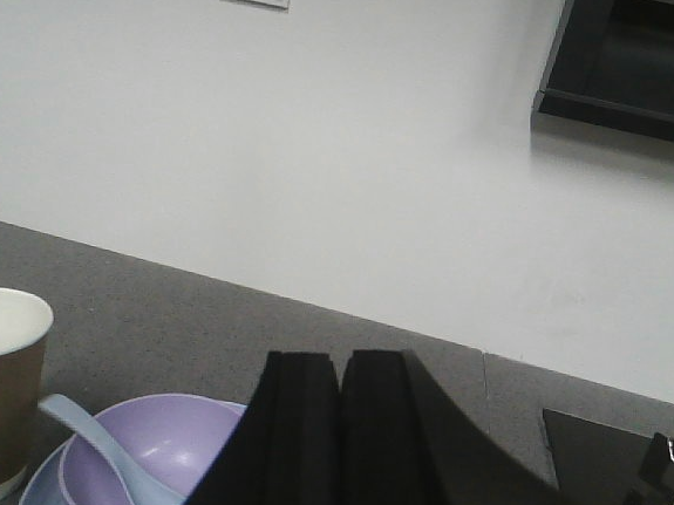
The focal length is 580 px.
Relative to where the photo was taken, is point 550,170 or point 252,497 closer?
point 252,497

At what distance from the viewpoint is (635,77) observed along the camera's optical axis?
0.581 m

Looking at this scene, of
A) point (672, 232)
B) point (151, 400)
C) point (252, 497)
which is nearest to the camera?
point (252, 497)

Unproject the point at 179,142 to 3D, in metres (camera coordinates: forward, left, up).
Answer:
(0.745, 0.199, 0.140)

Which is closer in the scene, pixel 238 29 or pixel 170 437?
pixel 170 437

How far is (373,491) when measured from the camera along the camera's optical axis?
7.6 centimetres

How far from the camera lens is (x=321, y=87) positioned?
27.10 inches

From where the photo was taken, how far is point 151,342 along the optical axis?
62.8cm

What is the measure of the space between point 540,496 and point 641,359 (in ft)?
2.410

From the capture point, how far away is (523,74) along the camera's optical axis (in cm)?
64.3

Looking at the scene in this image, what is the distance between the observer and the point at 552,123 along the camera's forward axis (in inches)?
25.67

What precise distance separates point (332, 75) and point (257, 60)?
0.092 meters

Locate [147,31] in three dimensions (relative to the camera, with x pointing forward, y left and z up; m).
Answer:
(0.710, 0.230, 0.269)

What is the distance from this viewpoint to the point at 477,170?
26.88 inches

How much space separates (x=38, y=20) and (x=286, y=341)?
508mm

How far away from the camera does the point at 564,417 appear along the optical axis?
63.5cm

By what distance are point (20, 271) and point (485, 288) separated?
0.567 m

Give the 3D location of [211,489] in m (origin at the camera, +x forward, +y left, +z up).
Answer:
(0.075, 0.016, -0.030)

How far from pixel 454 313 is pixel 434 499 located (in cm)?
68.6

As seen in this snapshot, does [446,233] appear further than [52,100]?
No

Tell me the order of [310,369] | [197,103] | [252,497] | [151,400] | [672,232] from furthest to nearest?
[197,103] > [672,232] > [151,400] > [310,369] > [252,497]

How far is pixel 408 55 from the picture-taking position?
660 millimetres

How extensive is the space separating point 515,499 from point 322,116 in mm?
659
